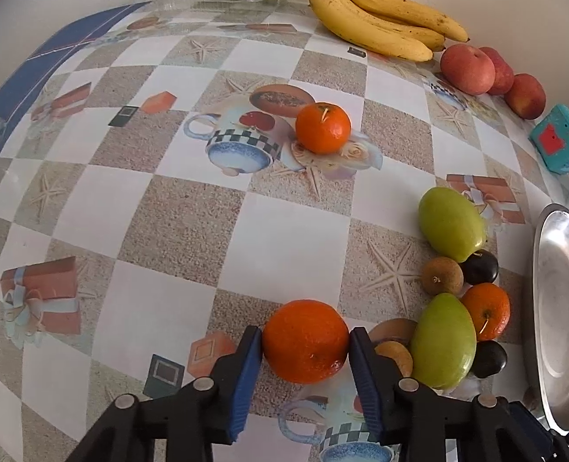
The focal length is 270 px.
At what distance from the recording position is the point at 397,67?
248mm

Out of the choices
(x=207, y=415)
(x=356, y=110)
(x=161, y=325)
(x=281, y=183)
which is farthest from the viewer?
(x=356, y=110)

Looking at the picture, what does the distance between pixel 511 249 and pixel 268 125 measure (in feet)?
0.740

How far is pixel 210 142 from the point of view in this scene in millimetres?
179

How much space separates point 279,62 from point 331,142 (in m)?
0.126

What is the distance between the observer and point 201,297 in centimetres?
13.7

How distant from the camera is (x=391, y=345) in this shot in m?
0.121

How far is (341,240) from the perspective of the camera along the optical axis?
158mm

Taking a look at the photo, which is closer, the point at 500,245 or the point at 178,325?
the point at 178,325

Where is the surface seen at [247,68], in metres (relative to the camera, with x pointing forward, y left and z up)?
(0.216, 0.036, 0.151)

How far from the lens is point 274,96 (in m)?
0.203

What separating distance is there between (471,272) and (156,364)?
0.650ft

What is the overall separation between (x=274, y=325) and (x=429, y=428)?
0.076 m

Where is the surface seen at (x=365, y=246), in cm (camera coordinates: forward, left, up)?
(15.9, -4.9, -0.9)

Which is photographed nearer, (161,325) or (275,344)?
(275,344)

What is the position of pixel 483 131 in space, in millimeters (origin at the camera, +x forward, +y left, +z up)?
(229, -218, 121)

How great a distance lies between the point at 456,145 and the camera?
209 mm

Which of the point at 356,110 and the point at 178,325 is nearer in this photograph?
the point at 178,325

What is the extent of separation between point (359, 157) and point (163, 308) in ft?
0.531

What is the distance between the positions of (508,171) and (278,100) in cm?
24.4

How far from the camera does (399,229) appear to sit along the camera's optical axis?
166mm

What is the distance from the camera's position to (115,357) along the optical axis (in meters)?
0.117

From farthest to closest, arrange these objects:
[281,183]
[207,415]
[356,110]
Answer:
[356,110], [281,183], [207,415]
